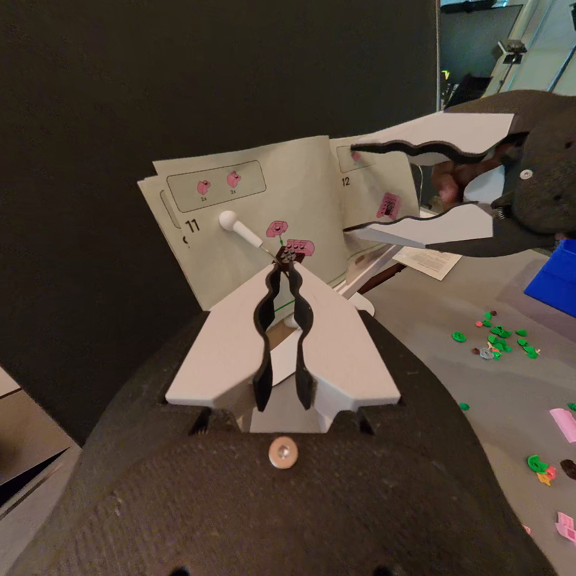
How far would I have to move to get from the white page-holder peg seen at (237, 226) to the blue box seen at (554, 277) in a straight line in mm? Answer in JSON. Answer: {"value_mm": 511}
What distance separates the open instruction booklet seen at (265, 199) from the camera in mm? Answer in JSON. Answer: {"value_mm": 145}
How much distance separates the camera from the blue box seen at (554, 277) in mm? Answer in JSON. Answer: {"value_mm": 380}
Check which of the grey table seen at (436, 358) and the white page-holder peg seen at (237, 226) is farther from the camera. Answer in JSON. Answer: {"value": "grey table"}
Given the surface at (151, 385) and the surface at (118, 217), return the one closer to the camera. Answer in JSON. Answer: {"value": "surface at (151, 385)"}
